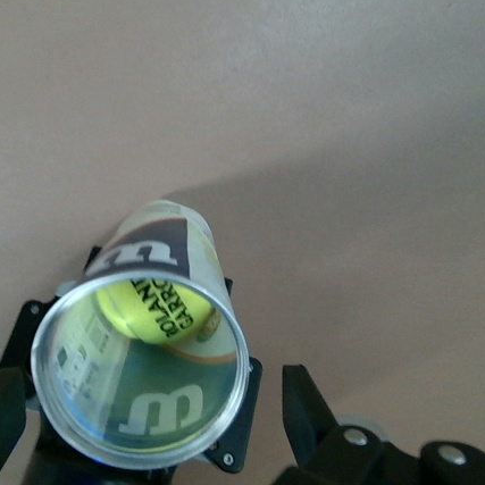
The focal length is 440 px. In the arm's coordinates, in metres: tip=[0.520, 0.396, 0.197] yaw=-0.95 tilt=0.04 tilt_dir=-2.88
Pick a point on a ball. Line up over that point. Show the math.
Ball: at (155, 310)
Going straight down, the gripper lands at: (160, 329)
Error right in the image ≈ -0.002 m
Error up in the image ≈ 0.010 m
Image right, in the arm's axes = (cos(yaw), sin(yaw)) = (cos(-0.95), sin(-0.95)) = (0.582, -0.813)
Image up, in the arm's axes = (-sin(yaw), cos(yaw)) = (0.813, 0.582)
Move = error right × image right + error up × image up = -0.002 × (0.582, -0.813) + 0.010 × (0.813, 0.582) = (0.007, 0.007) m
Target = tip + move = (0.520, 0.396) + (0.007, 0.007) = (0.527, 0.403) m
Distance to move = √(0.007² + 0.007²) = 0.010 m
Lined up before the move (within 0.02 m)? 0.010 < 0.02, so yes
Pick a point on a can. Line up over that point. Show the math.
Can: at (141, 394)
Going straight down, the gripper lands at: (160, 329)
Error right in the image ≈ -0.007 m
Error up in the image ≈ -0.018 m
Image right, in the arm's axes = (cos(yaw), sin(yaw)) = (cos(-0.95), sin(-0.95)) = (0.582, -0.813)
Image up, in the arm's axes = (-sin(yaw), cos(yaw)) = (0.813, 0.582)
Move = error right × image right + error up × image up = -0.007 × (0.582, -0.813) + (-0.018) × (0.813, 0.582) = (-0.019, -0.005) m
Target = tip + move = (0.520, 0.396) + (-0.019, -0.005) = (0.501, 0.391) m
Distance to move = √((-0.019)² + (-0.005)²) = 0.01965 m
Lined up before the move (within 0.02 m)? 0.01965 < 0.02, so yes
